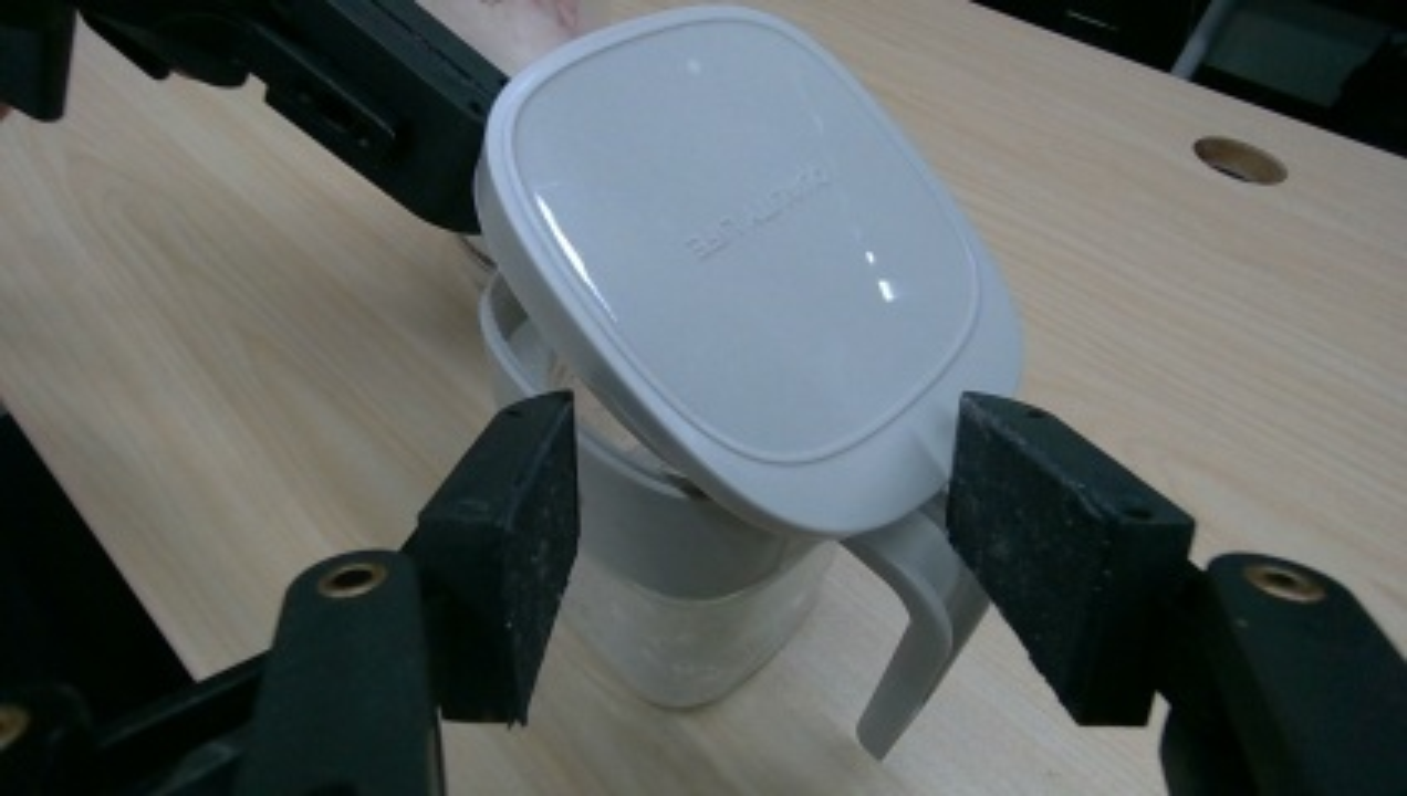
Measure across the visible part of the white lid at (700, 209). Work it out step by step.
Physical size ~ 9.1 cm
Endpoints: (561, 47), (937, 485)
Apparent size = sqrt((937 - 561)**2 + (485 - 47)**2) = 577 px
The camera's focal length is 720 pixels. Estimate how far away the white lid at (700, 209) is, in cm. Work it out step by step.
Distance from the camera = focal length * physical size / apparent size = 720 * 9.1 / 577 = 11.4 cm
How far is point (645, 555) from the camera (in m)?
0.130
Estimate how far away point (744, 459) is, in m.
0.110
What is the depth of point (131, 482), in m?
0.219
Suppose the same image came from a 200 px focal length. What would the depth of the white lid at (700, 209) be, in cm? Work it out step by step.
Distance from the camera = focal length * physical size / apparent size = 200 * 9.1 / 577 = 3.2 cm
